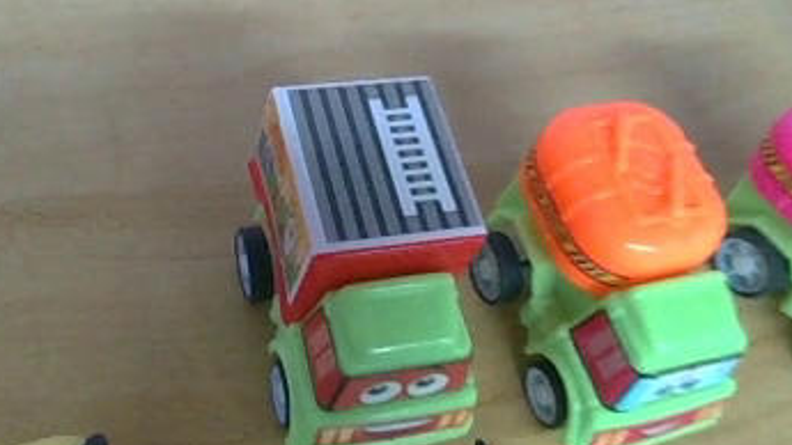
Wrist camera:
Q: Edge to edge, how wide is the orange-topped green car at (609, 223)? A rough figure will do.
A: About 36 millimetres.
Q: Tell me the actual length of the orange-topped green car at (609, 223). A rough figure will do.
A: About 54 millimetres.
